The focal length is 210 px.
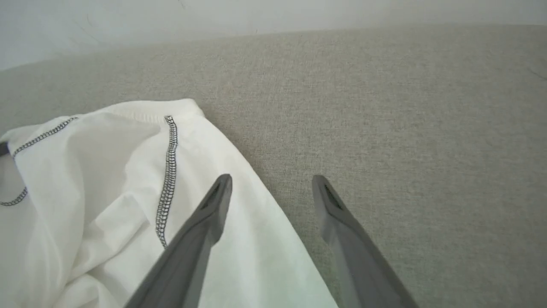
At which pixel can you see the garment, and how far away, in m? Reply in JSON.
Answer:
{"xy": [107, 171], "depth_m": 0.178}

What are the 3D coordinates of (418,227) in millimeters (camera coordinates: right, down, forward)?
(96, 48, 135)

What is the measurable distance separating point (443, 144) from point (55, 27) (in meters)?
0.713

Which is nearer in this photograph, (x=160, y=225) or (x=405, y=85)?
(x=160, y=225)

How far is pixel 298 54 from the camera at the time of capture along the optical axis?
9.33 inches

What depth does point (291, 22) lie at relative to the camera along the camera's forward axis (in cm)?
36.7

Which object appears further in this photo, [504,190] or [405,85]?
[405,85]

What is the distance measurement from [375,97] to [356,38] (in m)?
0.094

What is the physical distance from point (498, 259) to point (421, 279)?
0.050m

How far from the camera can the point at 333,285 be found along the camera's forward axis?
123 millimetres

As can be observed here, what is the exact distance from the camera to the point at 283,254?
0.427ft

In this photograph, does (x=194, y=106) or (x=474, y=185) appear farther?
(x=194, y=106)

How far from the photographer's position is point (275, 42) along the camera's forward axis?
0.256 metres

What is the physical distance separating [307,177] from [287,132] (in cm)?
4.5

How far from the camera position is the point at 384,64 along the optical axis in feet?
0.688

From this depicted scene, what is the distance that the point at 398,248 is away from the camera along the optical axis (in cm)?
13.1

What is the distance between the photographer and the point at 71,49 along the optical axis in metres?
0.486

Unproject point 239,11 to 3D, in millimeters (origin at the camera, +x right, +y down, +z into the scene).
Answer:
(-56, -247, 361)
